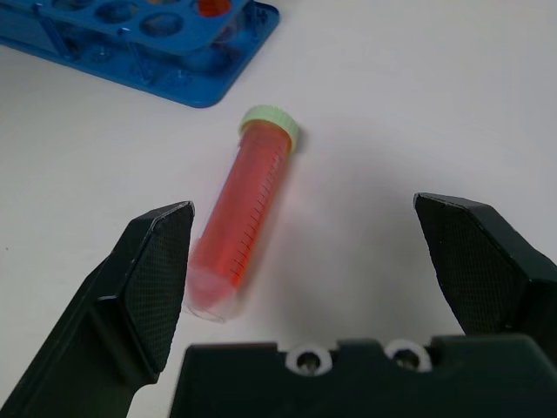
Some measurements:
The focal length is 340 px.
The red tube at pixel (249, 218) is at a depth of 16.5 cm.
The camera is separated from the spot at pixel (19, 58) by 26.2 cm.
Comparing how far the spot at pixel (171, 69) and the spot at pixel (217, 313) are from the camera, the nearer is the spot at pixel (217, 313).
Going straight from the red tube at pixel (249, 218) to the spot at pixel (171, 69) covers 14.0 cm.
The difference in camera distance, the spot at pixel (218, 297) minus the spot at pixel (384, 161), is -5.7 cm.
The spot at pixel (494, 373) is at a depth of 4.9 cm.
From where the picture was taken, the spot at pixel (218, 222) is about 16.2 cm away.
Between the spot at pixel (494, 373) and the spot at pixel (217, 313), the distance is 12.4 cm.
